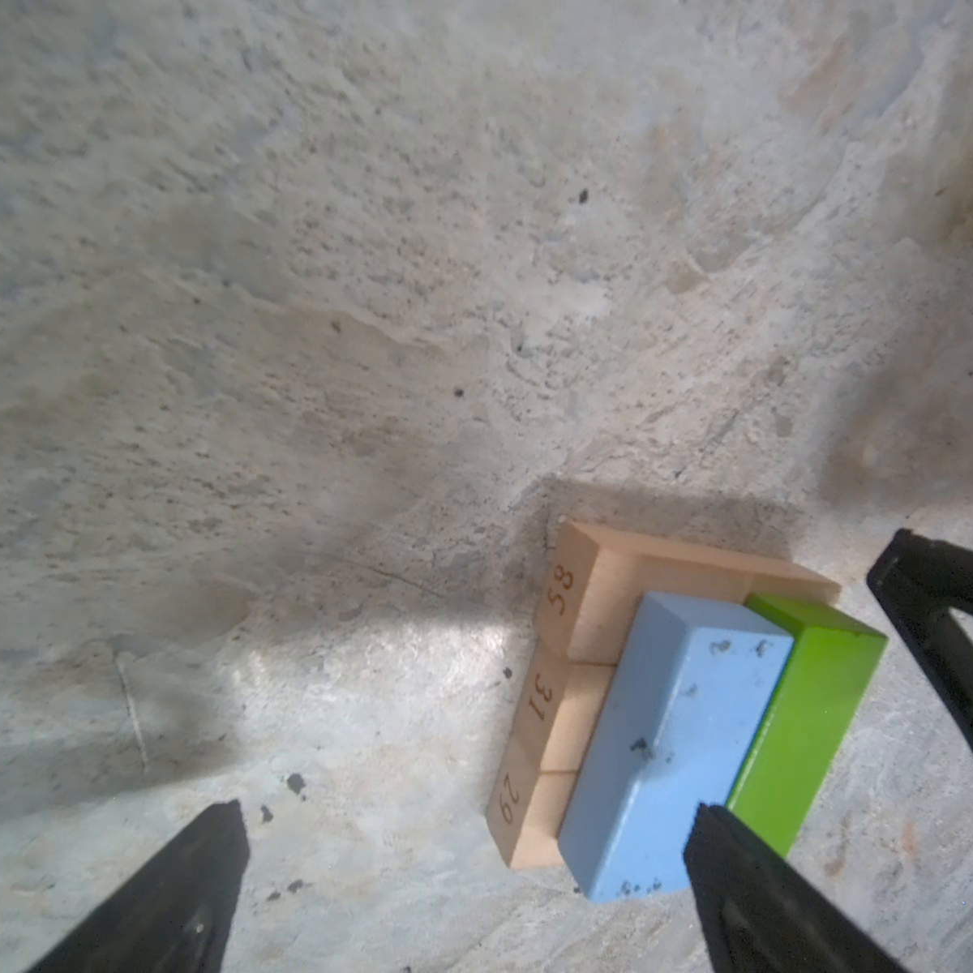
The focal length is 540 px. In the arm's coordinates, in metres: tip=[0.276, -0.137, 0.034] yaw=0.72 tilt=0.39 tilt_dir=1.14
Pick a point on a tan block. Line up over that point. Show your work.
Tan block: pixel (531, 795)
Spot straight below the gripper: (415, 727)
Error right in the image: about 0.022 m
Error up in the image: about -0.013 m
Image right, in the arm's axes = (cos(yaw), sin(yaw)) = (cos(0.72), sin(0.72)) = (0.752, 0.659)
Image up, in the arm's axes = (-sin(yaw), cos(yaw)) = (-0.659, 0.752)
Move = error right * image right + error up * image up = 0.022 * (0.752, 0.659) + (-0.013) * (-0.659, 0.752) = (0.025, 0.005) m
Goal = tip + move = (0.276, -0.137) + (0.025, 0.005) = (0.301, -0.132) m
Distance to move = sqrt(0.025^2 + 0.005^2) = 0.025 m
Lined up already (within 0.02 m)? 0.025 >= 0.02, so no
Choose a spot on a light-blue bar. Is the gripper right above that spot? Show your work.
Light-blue bar: pixel (704, 657)
Spot straight below the gripper: (415, 727)
Error right in the image: about 0.047 m
Error up in the image: about 0.024 m
Image right, in the arm's axes = (cos(yaw), sin(yaw)) = (cos(0.72), sin(0.72)) = (0.752, 0.659)
Image up, in the arm's axes = (-sin(yaw), cos(yaw)) = (-0.659, 0.752)
Move = error right * image right + error up * image up = 0.047 * (0.752, 0.659) + 0.024 * (-0.659, 0.752) = (0.020, 0.049) m
Goal = tip + move = (0.276, -0.137) + (0.020, 0.049) = (0.296, -0.088) m
Distance to move = sqrt(0.020^2 + 0.049^2) = 0.053 m
Lined up (within 0.02 m)? 0.053 >= 0.02, so no
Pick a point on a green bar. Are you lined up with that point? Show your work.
Green bar: pixel (823, 683)
Spot straight below the gripper: (415, 727)
Error right in the image: about 0.082 m
Error up in the image: about 0.010 m
Image right, in the arm's axes = (cos(yaw), sin(yaw)) = (cos(0.72), sin(0.72)) = (0.752, 0.659)
Image up, in the arm's axes = (-sin(yaw), cos(yaw)) = (-0.659, 0.752)
Move = error right * image right + error up * image up = 0.082 * (0.752, 0.659) + 0.010 * (-0.659, 0.752) = (0.055, 0.062) m
Goal = tip + move = (0.276, -0.137) + (0.055, 0.062) = (0.331, -0.075) m
Distance to move = sqrt(0.055^2 + 0.062^2) = 0.083 m
Lined up (within 0.02 m)? 0.083 >= 0.02, so no
